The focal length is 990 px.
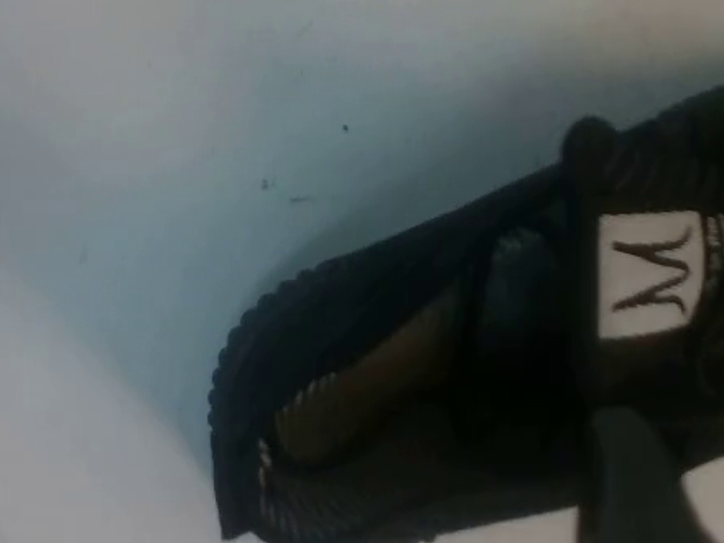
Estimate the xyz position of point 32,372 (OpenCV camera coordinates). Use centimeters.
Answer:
(-10.4, 3.2, 31.4)

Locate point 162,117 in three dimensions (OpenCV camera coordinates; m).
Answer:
(-0.065, -0.050, 0.325)

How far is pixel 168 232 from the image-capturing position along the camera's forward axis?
1.045ft

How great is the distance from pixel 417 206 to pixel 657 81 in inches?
3.41

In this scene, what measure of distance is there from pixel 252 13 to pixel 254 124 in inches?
1.47

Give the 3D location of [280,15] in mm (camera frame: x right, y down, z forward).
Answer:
(-27, -84, 328)

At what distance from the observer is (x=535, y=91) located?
31.9cm

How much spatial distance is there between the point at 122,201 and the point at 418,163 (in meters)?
0.096

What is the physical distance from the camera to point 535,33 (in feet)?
1.057

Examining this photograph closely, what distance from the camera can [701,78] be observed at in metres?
0.317

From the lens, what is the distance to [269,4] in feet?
1.079

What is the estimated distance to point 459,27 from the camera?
0.324 meters

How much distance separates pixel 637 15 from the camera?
322mm

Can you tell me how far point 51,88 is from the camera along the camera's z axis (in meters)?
0.328

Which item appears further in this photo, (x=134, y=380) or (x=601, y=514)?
(x=134, y=380)

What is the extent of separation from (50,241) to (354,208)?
0.098 metres

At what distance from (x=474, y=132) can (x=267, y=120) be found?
6.7cm

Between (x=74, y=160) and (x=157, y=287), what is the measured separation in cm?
5.0

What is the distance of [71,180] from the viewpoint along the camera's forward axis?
1.060 ft

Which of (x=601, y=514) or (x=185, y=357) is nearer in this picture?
(x=601, y=514)

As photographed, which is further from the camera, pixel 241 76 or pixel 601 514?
pixel 241 76
